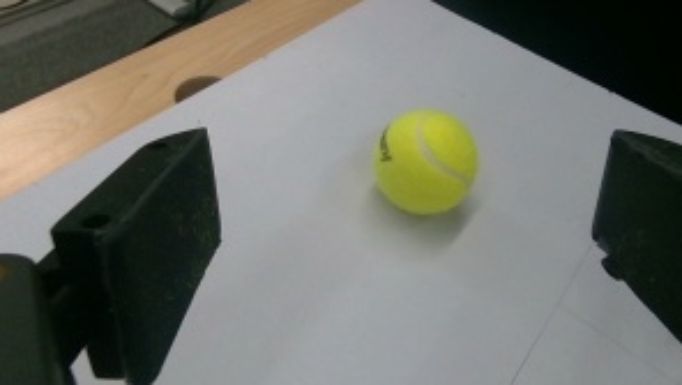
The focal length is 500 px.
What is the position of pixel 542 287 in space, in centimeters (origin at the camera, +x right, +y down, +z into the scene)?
(12.8, 6.0, 30.6)

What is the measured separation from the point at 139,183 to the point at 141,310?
0.020 meters

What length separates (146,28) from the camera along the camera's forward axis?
1.655 meters

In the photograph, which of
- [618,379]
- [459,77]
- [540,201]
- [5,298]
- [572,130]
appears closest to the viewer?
[5,298]

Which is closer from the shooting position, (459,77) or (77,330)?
(77,330)

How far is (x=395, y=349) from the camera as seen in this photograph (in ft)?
0.892

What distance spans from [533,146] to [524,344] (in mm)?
178

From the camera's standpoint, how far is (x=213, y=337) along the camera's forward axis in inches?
10.55

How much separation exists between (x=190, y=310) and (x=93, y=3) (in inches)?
69.63

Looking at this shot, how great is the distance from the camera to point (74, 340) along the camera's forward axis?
0.073 m

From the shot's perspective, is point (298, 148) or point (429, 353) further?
point (298, 148)

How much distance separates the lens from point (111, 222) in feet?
0.238

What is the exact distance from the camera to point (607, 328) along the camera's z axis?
291 mm

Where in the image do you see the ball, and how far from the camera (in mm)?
[429, 164], 291 mm

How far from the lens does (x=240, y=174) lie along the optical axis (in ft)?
1.140

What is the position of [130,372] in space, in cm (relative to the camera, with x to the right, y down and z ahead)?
(-3.2, 2.8, 7.8)

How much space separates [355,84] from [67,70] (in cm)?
134.6

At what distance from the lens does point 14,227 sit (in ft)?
0.999
